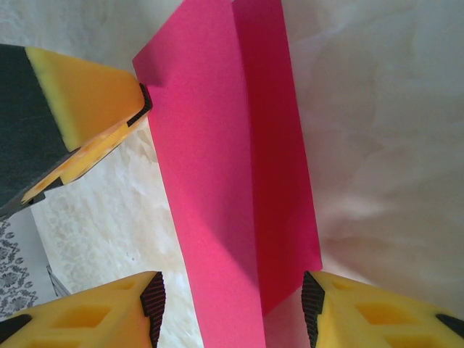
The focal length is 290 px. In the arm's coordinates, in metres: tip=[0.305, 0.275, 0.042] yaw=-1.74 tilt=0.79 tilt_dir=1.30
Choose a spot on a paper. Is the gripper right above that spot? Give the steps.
Paper: pixel (212, 114)
Going straight down, the gripper lands at: (260, 265)
Error right in the image: about -0.026 m
Error up in the image: about 0.050 m
Image right, in the arm's axes = (cos(yaw), sin(yaw)) = (cos(-1.74), sin(-1.74)) = (-0.168, -0.986)
Image up, in the arm's axes = (-sin(yaw), cos(yaw)) = (0.986, -0.168)
Move = error right * image right + error up * image up = -0.026 * (-0.168, -0.986) + 0.050 * (0.986, -0.168) = (0.054, 0.017) m
Target = tip + move = (0.305, 0.275) + (0.054, 0.017) = (0.359, 0.292) m
Distance to move = sqrt(0.054^2 + 0.017^2) = 0.057 m
Lined up (within 0.02 m)? 0.057 >= 0.02, so no
